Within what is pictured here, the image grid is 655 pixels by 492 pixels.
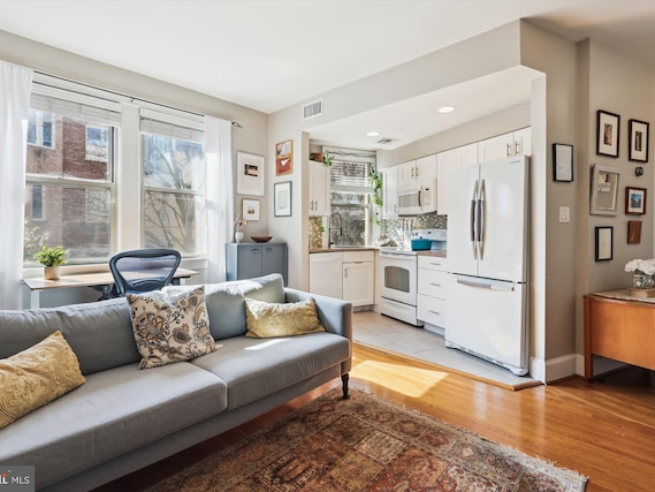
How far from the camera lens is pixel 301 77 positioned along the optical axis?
361 cm

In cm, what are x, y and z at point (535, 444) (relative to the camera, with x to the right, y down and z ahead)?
(116, 110, 199)

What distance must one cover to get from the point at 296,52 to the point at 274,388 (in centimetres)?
273

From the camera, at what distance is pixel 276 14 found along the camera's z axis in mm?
2549

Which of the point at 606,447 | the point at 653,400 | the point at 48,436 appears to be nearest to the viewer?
the point at 48,436

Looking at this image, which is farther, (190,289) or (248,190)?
(248,190)

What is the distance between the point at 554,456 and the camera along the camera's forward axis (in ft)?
6.17

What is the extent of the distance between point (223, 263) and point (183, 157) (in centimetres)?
129

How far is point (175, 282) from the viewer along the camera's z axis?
134 inches

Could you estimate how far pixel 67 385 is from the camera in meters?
1.55

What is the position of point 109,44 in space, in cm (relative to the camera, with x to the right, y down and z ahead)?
(-185, -171, 300)

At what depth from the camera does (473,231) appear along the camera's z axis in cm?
322

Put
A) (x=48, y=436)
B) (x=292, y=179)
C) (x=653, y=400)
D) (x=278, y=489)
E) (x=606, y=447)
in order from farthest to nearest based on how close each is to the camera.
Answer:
(x=292, y=179), (x=653, y=400), (x=606, y=447), (x=278, y=489), (x=48, y=436)

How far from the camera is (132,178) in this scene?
11.8ft

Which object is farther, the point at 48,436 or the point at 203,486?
the point at 203,486

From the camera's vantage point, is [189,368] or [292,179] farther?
[292,179]

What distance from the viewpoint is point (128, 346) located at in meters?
1.95

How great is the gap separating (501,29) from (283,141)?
103 inches

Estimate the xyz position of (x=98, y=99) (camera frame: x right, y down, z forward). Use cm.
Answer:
(-215, -137, 331)

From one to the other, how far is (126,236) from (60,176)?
2.47 feet

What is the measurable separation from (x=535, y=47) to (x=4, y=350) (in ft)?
12.3

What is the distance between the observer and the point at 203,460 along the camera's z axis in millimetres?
1814

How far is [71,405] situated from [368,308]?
412 cm
